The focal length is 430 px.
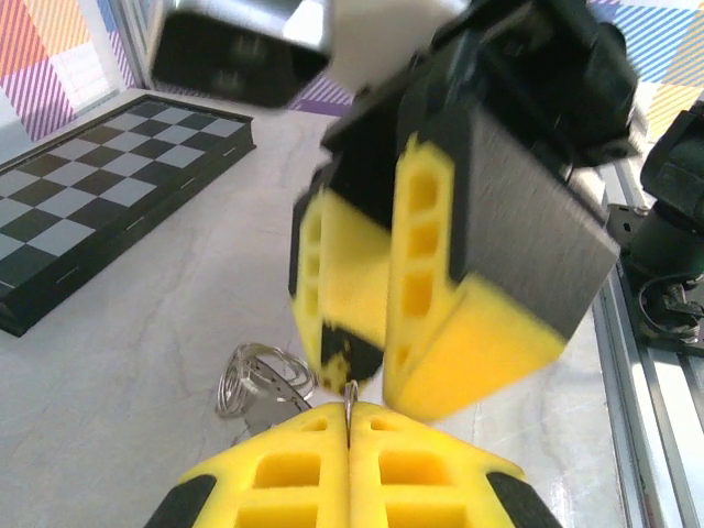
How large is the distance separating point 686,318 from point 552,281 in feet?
1.170

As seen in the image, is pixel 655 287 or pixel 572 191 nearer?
pixel 572 191

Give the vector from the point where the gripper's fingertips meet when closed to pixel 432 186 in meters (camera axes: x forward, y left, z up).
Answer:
(0.003, -0.019, 0.053)

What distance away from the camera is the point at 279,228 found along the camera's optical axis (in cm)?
45.8

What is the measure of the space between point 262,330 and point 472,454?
303mm

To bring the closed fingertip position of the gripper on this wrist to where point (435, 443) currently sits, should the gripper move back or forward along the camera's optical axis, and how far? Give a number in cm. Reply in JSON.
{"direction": "back", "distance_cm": 2.1}

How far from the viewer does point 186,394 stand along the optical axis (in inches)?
12.32

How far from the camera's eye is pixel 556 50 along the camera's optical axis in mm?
100

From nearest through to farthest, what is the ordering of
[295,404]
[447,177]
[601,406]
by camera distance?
1. [447,177]
2. [295,404]
3. [601,406]

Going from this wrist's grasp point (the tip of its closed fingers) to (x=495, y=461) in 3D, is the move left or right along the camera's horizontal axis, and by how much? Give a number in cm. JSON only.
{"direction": "right", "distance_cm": 2.3}

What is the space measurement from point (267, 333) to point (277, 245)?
11.2 cm

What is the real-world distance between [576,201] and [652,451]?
0.272 m

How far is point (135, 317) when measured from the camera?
365 millimetres

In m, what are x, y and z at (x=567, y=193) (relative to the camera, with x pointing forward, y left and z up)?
(0.106, -0.055, 0.018)

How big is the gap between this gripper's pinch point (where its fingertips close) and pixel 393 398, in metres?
0.012

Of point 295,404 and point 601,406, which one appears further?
point 601,406

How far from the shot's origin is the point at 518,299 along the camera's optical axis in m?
0.087

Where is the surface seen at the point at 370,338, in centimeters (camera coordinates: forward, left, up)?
(13.7, -0.8, -2.3)

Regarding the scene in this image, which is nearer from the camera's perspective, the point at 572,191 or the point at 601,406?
the point at 572,191

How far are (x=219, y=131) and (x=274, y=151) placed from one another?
78 millimetres

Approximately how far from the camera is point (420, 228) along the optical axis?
0.096m

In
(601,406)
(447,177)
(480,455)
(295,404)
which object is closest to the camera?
(480,455)

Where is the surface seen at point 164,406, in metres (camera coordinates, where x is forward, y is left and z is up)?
(0.306, 0.129, -0.101)

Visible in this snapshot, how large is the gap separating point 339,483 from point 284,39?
0.098 metres

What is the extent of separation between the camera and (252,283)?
0.398m

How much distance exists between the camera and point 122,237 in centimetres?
41.5

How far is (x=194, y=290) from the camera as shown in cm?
38.9
